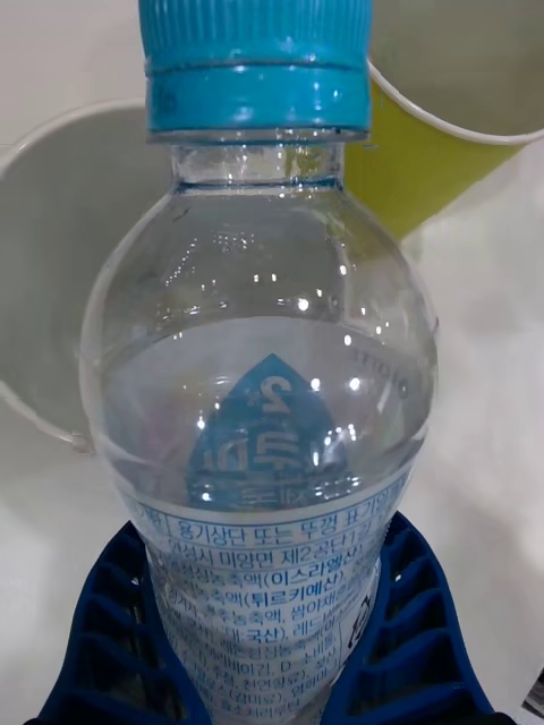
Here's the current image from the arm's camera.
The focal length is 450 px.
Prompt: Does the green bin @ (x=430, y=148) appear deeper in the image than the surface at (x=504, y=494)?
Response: No.

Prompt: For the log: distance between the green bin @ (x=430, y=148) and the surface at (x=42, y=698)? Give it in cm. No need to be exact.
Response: roughly 54 centimetres

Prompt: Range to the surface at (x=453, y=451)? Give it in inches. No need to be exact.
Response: About 19 inches.

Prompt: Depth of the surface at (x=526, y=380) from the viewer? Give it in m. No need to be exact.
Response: Depth: 0.53 metres.

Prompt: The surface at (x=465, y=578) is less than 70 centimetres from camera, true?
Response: Yes.

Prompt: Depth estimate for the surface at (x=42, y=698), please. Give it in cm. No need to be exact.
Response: Close to 38 centimetres.

